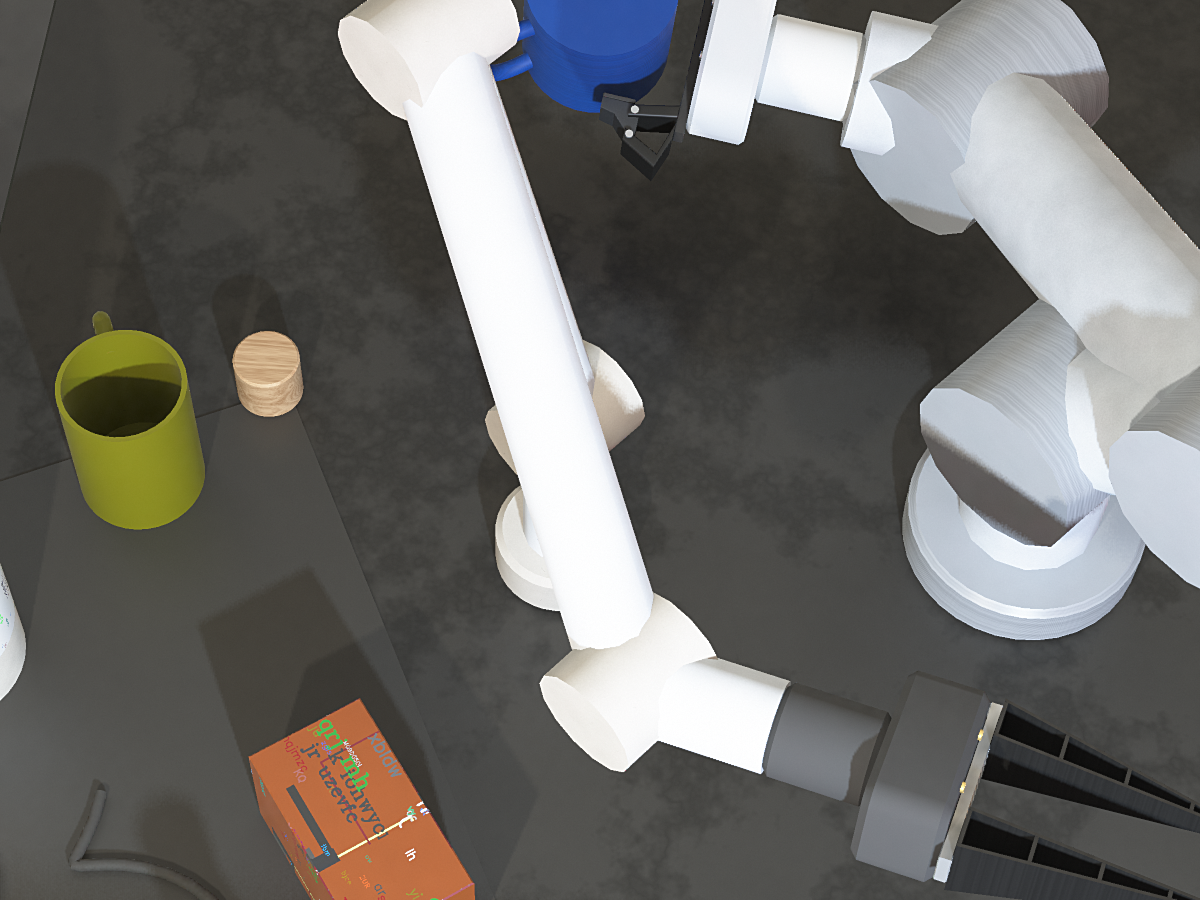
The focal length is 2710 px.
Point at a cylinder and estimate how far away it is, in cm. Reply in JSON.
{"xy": [268, 373], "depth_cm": 157.8}
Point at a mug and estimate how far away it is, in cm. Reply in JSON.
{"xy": [124, 404], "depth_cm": 157.5}
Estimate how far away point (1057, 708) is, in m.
1.524
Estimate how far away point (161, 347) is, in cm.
151.2
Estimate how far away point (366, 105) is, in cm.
172.3
